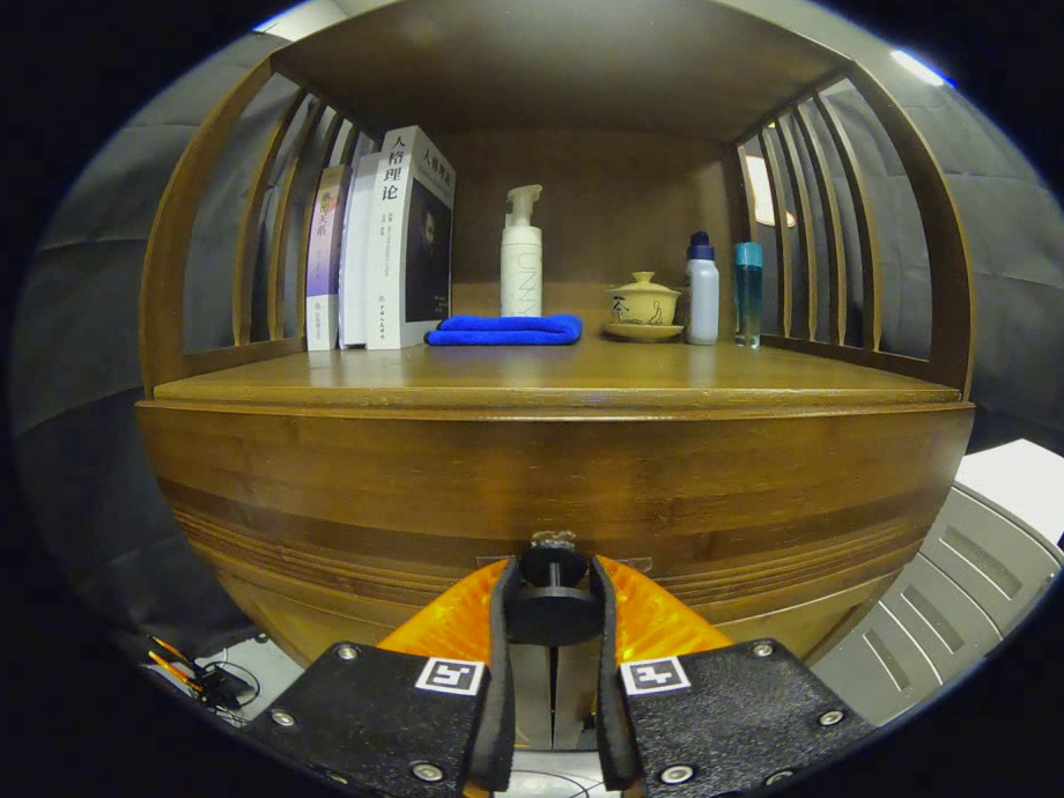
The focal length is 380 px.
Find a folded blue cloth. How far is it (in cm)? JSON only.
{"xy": [505, 330], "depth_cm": 33.8}
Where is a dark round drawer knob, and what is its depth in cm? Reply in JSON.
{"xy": [552, 606], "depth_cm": 10.8}
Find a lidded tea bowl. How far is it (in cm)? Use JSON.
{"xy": [644, 307], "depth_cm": 36.0}
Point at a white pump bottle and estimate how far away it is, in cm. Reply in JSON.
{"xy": [521, 253], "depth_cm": 35.8}
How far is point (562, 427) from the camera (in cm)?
13.5
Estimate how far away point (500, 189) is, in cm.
42.3
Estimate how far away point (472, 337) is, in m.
0.33
